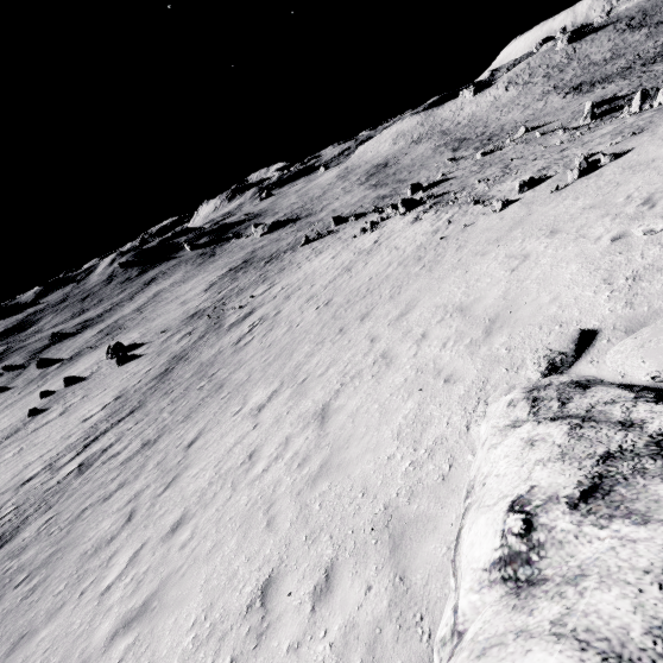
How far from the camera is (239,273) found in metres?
48.9

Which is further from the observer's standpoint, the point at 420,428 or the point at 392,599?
the point at 420,428

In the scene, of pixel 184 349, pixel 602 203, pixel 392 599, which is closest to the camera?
pixel 392 599

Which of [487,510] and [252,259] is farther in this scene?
[252,259]

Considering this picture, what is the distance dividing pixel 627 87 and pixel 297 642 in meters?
64.5

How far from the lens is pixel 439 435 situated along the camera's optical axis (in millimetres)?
5967

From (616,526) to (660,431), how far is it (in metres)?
1.15

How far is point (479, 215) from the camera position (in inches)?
643

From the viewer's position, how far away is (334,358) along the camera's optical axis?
1165cm

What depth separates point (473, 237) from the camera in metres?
13.8

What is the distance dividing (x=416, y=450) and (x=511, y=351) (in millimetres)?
2385

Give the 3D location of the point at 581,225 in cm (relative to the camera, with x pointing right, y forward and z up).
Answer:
(580, 890, 245)

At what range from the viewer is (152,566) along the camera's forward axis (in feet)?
25.7

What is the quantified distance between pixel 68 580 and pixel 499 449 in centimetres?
1096

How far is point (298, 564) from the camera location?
5.57m

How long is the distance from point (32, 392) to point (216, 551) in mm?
44301

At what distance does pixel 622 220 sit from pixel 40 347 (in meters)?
76.9

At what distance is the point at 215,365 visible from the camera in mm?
18866

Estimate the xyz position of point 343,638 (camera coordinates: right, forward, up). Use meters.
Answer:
(0.14, 4.22, -3.49)

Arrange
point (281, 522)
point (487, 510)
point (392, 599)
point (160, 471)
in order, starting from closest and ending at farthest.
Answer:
point (487, 510) → point (392, 599) → point (281, 522) → point (160, 471)

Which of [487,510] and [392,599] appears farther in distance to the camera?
[392,599]

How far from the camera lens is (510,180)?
20.1m

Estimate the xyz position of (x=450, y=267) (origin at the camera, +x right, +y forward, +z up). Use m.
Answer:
(3.82, 12.21, 2.02)
